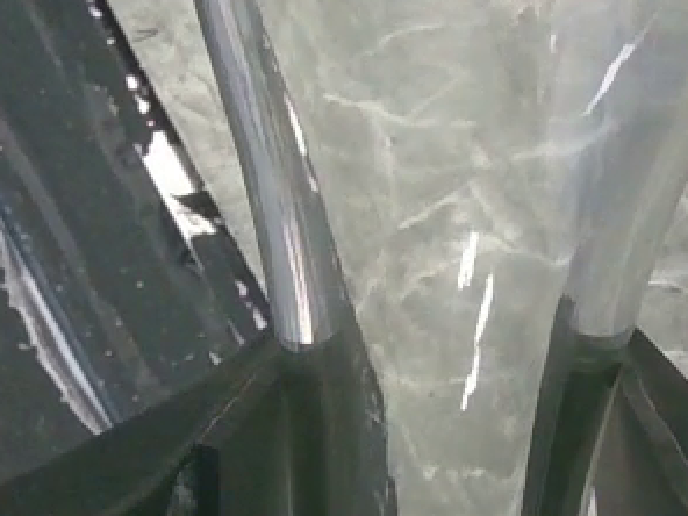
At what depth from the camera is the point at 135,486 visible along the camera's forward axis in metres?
0.087

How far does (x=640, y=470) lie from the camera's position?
0.096m

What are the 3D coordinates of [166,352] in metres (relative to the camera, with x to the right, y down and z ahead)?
(-0.048, 0.026, 0.294)

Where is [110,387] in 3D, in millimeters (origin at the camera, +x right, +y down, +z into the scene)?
(-65, 37, 304)

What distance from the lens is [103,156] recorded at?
0.288 meters

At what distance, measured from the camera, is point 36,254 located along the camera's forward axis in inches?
12.01

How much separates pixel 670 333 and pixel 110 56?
0.163m

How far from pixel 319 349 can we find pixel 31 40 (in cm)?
18.1

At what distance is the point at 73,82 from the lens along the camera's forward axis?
286 mm

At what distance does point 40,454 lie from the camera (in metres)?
0.323

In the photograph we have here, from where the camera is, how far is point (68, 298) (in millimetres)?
304

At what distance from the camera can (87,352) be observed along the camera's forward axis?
305 millimetres

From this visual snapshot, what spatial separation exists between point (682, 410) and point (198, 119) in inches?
7.62

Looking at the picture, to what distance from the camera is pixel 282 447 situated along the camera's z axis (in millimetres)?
124

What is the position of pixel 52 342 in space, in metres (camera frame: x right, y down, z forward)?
(-0.083, 0.024, 0.310)
